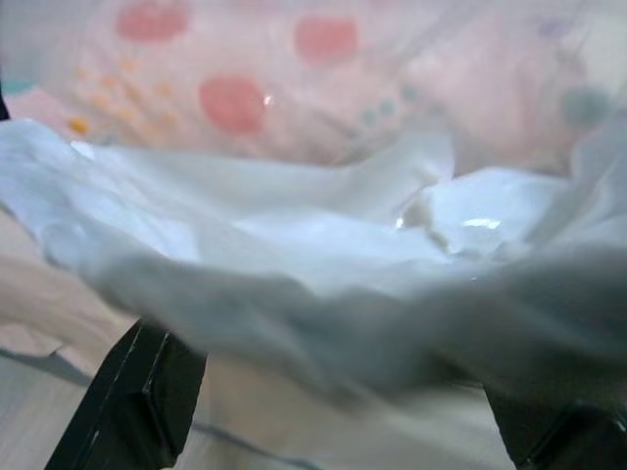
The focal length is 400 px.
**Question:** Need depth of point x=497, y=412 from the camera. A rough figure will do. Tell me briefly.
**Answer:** It's 9 cm away.

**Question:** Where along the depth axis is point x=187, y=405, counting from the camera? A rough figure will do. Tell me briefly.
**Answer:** That's 9 cm.

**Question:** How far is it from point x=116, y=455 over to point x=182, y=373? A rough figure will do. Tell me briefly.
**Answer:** They're about 2 cm apart.

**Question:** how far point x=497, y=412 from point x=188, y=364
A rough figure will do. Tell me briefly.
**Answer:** It comes to 7 cm.

